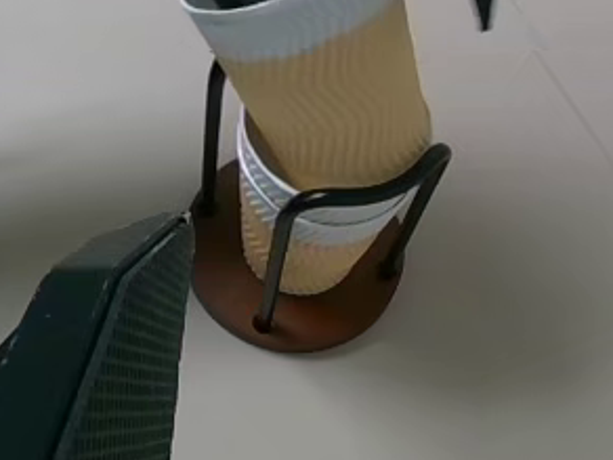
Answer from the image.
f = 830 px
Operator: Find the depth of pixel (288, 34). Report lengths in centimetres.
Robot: about 25.3 centimetres
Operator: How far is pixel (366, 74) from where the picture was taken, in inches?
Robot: about 10.7 inches
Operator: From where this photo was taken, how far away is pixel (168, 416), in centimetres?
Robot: about 9.3 centimetres
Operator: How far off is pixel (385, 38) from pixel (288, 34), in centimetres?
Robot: about 3.6 centimetres
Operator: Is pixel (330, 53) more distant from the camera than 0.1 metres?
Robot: yes
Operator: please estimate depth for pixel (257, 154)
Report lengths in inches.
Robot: about 12.0 inches
